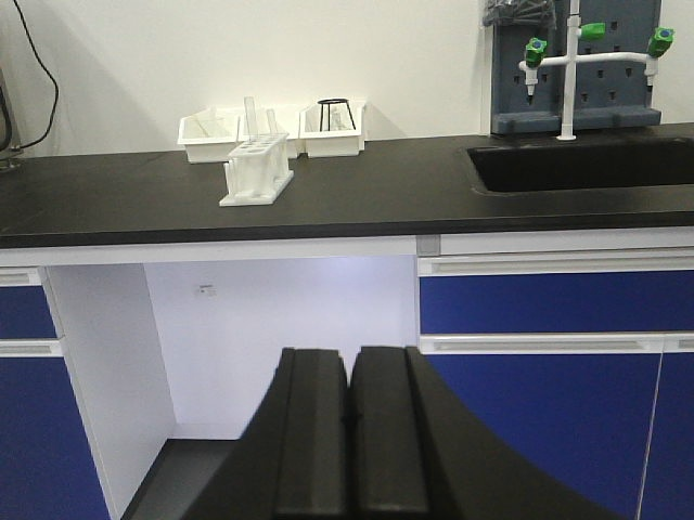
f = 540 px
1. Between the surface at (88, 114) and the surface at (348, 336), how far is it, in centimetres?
About 103.2 cm apart.
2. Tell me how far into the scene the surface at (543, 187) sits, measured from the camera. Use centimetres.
The depth is 132.5 cm.
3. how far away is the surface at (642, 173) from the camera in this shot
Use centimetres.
Roughly 129.0 cm.
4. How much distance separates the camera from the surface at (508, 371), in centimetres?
93.9 cm.
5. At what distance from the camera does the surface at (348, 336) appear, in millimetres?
The surface at (348, 336) sits about 1369 mm away.
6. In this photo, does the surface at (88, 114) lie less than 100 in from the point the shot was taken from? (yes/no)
Yes.
